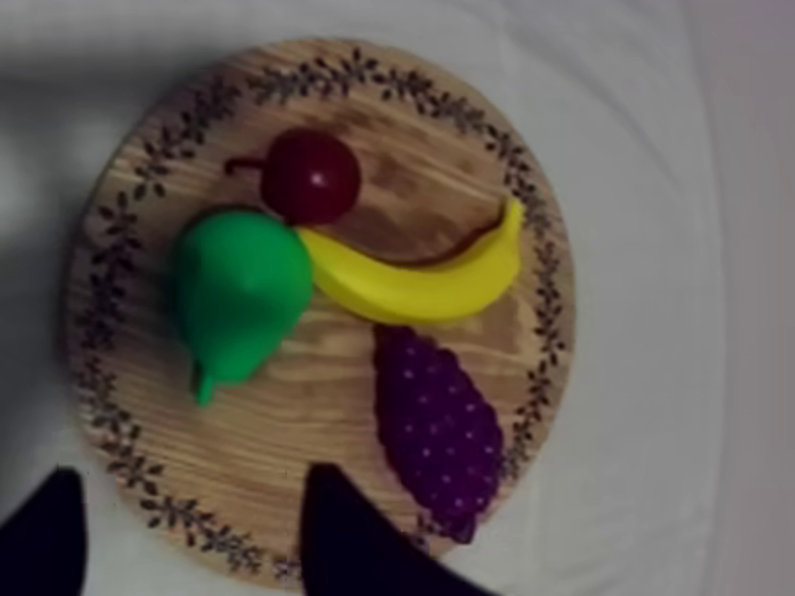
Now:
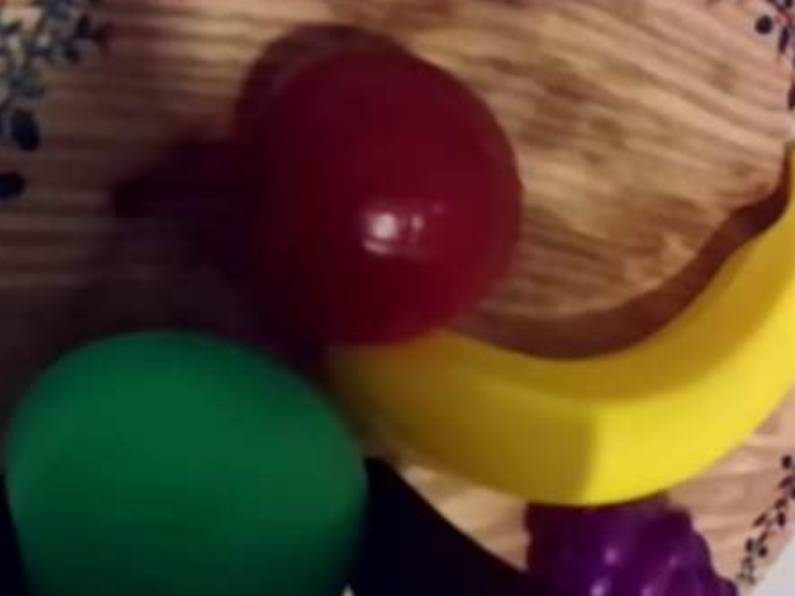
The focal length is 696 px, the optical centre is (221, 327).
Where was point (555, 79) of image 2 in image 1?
[386, 160]
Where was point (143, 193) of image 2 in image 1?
[234, 170]
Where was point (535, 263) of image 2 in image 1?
[374, 232]
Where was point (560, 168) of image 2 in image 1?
[386, 195]
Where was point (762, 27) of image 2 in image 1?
[489, 147]
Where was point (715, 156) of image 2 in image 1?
[463, 201]
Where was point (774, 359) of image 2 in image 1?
[487, 277]
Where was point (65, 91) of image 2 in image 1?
[215, 128]
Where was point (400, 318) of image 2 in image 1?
[321, 206]
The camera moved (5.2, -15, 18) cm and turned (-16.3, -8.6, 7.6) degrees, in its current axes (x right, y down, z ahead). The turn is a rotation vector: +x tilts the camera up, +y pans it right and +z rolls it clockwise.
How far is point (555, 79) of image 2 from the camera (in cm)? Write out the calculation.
In image 1: (386, 160)
Lens distortion: too large to triangulate
Depth ≈ 12.5 cm
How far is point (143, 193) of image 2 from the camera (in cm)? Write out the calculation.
In image 1: (234, 170)
Lens distortion: small
With the camera's turn undone = (234, 170) rotated by (16.3, 8.6, -7.6) degrees = (310, -70)
Shift in y = -70 - 193 = -263 px
Pixels from centre = -70 - 327 = -397 px
Depth = (focal length · move down - pixels from centre · move ahead) / shift = (696 · (-15) - (-397) · 18) / (-263) = (-10440 - (-7146)) / (-263) = -3294 / (-263) = 12.5 cm
